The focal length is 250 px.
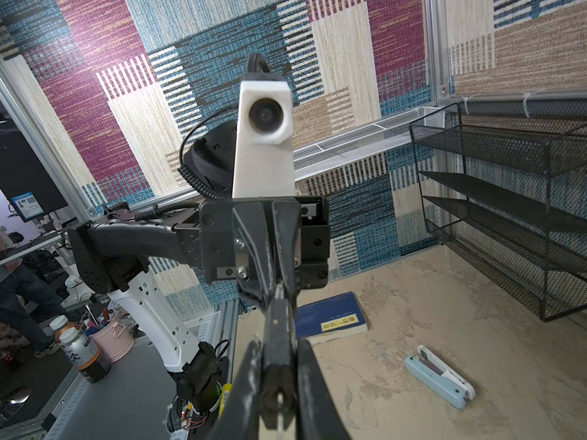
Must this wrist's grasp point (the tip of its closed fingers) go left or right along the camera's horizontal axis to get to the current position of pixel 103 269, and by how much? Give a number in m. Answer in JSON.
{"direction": "left", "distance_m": 0.292}

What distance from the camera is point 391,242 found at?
851 millimetres

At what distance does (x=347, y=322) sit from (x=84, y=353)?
74.0 centimetres

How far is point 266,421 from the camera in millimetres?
60

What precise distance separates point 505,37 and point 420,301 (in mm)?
544

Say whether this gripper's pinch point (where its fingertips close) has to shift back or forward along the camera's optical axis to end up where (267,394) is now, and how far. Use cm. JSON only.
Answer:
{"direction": "back", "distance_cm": 2.5}

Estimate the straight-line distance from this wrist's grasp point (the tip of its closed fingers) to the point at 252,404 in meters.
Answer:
0.032

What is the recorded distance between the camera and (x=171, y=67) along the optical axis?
1.926 feet

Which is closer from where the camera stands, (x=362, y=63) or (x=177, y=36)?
(x=177, y=36)

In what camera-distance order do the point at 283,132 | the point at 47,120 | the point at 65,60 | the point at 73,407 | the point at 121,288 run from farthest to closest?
the point at 73,407 > the point at 47,120 > the point at 65,60 > the point at 121,288 > the point at 283,132

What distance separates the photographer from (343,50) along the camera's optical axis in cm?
63.1

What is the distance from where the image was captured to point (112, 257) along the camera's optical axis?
0.372 m

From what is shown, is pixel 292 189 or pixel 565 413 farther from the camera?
pixel 565 413

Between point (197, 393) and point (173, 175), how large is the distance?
50.5 cm

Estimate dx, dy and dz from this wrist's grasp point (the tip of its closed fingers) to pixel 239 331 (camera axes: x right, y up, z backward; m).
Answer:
(-0.154, -0.258, -0.632)

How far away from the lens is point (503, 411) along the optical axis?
0.418 metres

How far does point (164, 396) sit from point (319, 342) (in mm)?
406

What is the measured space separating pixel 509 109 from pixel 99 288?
790mm

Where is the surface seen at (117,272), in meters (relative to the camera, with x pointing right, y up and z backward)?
(-0.288, -0.081, -0.387)

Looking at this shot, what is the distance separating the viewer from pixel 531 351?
1.580 ft

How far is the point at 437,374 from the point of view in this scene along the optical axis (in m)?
0.462

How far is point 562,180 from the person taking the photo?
1.612 feet

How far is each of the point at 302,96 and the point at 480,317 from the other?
637 mm

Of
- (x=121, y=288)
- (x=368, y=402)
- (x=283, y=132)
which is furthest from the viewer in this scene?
(x=368, y=402)

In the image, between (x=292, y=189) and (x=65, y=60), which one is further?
(x=65, y=60)

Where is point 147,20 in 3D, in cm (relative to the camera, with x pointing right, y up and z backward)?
(-34.0, 43.3, -54.8)

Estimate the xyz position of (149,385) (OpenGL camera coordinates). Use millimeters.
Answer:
(-387, -413, -642)
